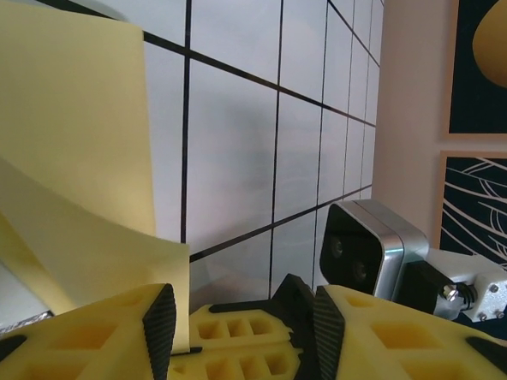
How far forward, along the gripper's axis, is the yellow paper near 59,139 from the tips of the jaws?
0.03 m
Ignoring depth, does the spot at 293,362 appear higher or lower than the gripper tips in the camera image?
lower
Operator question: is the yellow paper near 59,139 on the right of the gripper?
no
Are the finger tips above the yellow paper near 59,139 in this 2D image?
no
